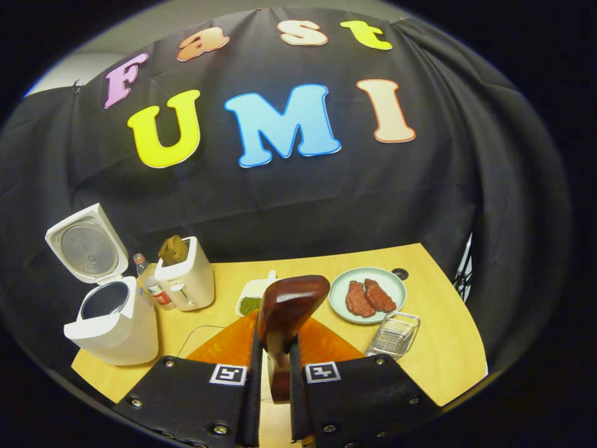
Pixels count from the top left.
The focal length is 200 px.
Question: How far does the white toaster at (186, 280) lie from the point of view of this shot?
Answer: Estimated at 43.4 centimetres.

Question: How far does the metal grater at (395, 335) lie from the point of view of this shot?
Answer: Estimated at 29.9 centimetres.

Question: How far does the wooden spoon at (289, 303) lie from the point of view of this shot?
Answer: Estimated at 7.5 centimetres.

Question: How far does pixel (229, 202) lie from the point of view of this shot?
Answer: Estimated at 69.7 centimetres.

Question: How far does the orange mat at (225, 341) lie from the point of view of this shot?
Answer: Estimated at 8.3 centimetres.

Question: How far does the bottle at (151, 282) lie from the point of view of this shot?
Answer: Estimated at 42.6 centimetres.

